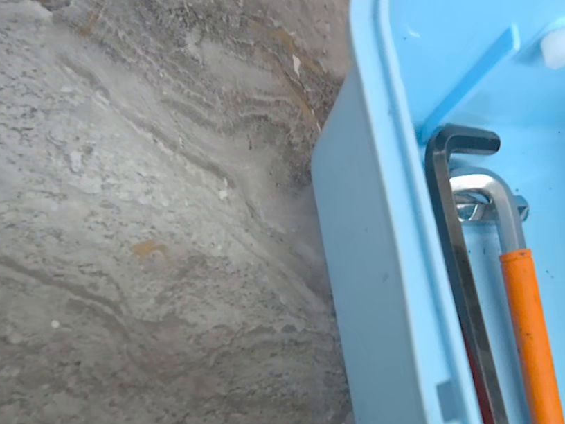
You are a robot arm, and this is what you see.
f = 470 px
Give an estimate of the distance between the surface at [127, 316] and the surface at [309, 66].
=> approx 10.2 cm
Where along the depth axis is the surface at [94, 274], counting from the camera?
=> The depth is 14.6 cm.
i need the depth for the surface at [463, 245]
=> Estimated at 14.8 cm.
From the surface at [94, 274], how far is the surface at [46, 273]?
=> approx 1.1 cm
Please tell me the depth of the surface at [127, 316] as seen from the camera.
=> Around 14.3 cm.
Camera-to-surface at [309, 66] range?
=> I'd estimate 18.1 cm.
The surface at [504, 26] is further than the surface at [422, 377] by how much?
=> Looks like 5.4 cm.
